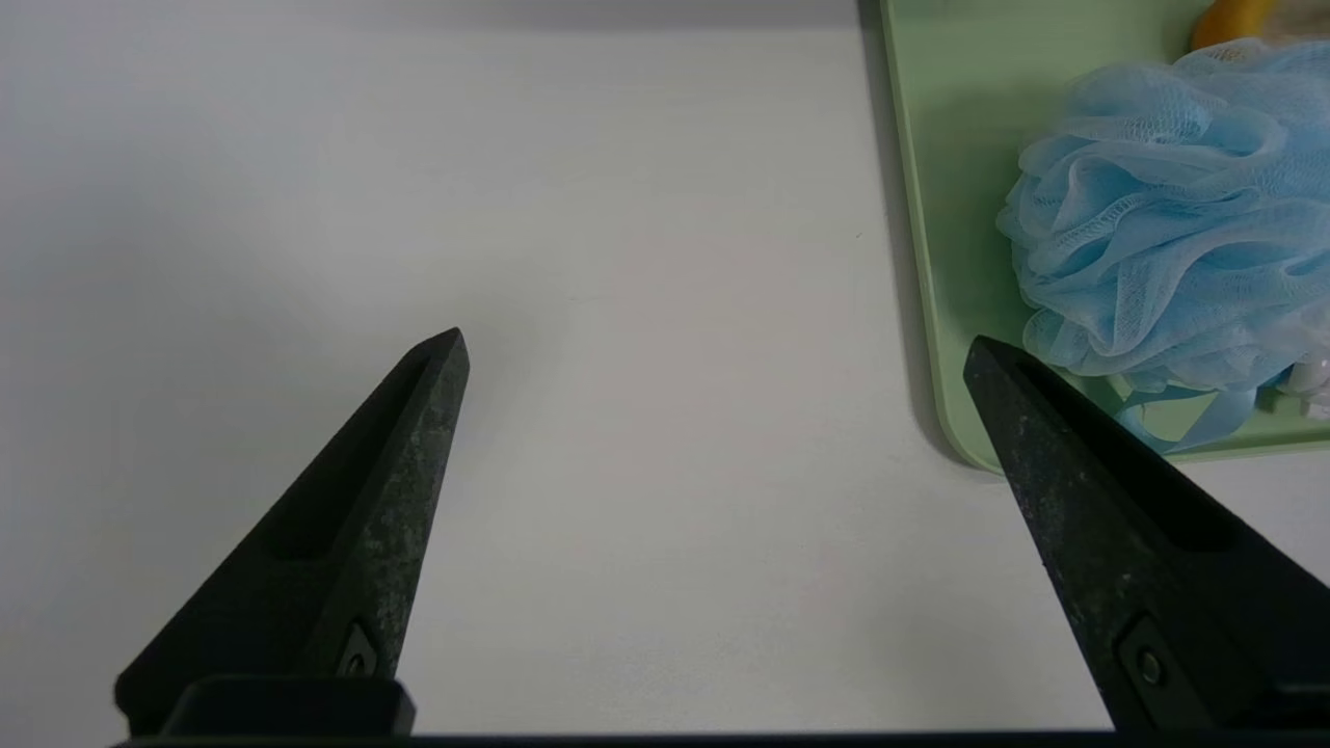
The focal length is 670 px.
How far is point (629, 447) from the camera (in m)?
0.29
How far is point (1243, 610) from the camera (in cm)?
6.8
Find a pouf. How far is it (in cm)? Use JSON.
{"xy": [1164, 249], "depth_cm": 23.5}
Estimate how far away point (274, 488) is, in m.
0.27
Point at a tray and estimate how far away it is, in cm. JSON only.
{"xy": [925, 261], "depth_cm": 30.4}
